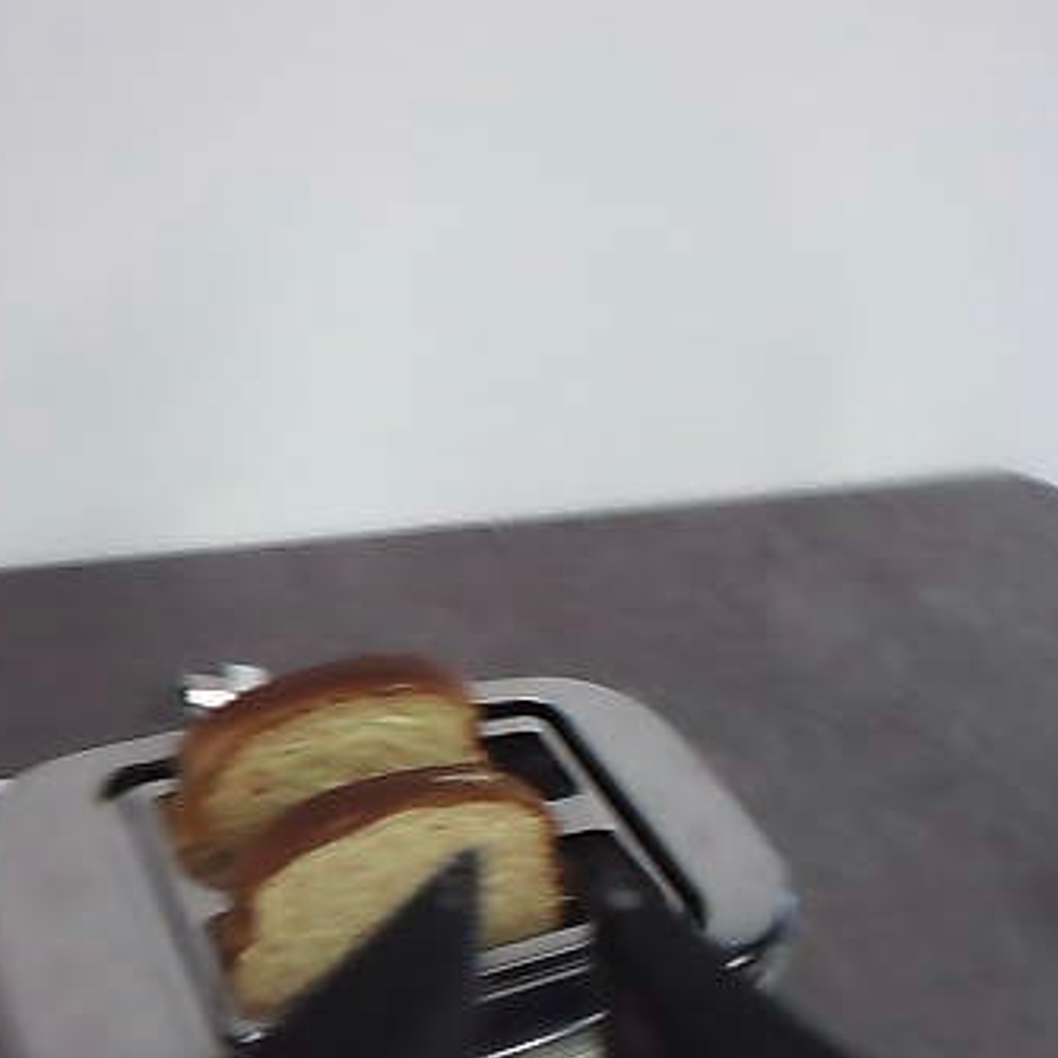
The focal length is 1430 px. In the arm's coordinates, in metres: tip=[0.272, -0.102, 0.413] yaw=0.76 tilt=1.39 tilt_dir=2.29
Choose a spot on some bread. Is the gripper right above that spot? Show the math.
Bread: pixel (346, 853)
Where the gripper would land: below the image
Offset right in the image ≈ -0.018 m
Offset up in the image ≈ 0.183 m
Image right, in the arm's axes = (cos(yaw), sin(yaw)) = (cos(0.76), sin(0.76)) = (0.725, 0.689)
Image up, in the arm's axes = (-sin(yaw), cos(yaw)) = (-0.689, 0.725)
Move = offset right * image right + offset up * image up = -0.018 * (0.725, 0.689) + 0.183 * (-0.689, 0.725) = (-0.139, 0.120) m
New position = tip + move = (0.272, -0.102) + (-0.139, 0.120) = (0.133, 0.018) m
Length of the move = sqrt((-0.139)^2 + 0.120^2) = 0.184 m
Lined up (within 0.02 m)? 0.184 >= 0.02, so no
